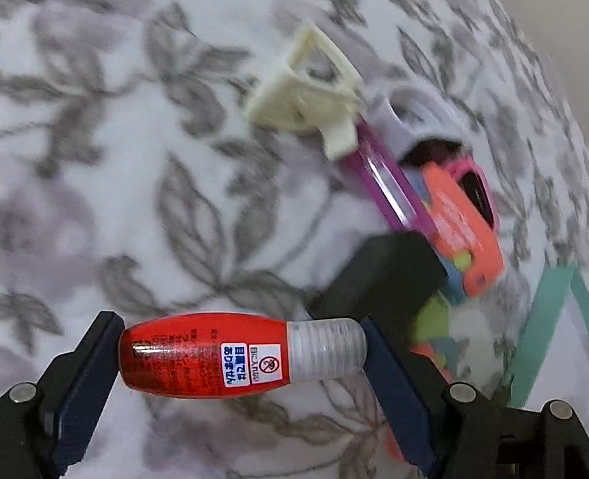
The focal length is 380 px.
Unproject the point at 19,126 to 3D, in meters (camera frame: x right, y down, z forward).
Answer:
(-0.120, -0.050, 0.129)

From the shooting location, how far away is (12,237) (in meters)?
0.124

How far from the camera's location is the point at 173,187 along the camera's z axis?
0.514 ft

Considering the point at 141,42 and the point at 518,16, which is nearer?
the point at 141,42

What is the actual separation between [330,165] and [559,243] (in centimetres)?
25.1

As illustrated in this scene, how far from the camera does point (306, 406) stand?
169mm

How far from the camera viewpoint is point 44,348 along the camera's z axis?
4.90 inches

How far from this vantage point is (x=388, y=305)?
152mm

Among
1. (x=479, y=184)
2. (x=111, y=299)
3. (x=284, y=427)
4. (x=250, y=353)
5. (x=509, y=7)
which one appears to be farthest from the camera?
(x=509, y=7)

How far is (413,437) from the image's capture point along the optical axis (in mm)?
76

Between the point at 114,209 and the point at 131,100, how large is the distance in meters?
0.052

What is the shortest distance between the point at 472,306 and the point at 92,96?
0.811 feet

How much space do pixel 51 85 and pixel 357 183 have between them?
161 millimetres

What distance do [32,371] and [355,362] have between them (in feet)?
0.414

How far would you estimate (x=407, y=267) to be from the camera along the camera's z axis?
15.4 cm

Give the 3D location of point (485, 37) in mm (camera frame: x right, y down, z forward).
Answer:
(188, -184, 287)

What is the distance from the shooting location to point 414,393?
0.262ft

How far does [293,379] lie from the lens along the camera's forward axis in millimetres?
107

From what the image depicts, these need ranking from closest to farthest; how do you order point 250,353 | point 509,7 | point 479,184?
1. point 250,353
2. point 479,184
3. point 509,7

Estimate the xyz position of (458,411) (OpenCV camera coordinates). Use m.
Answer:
(0.038, 0.038, 0.072)

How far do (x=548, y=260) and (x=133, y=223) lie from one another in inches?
12.48

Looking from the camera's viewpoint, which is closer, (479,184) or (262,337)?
(262,337)

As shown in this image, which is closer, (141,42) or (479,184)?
(141,42)
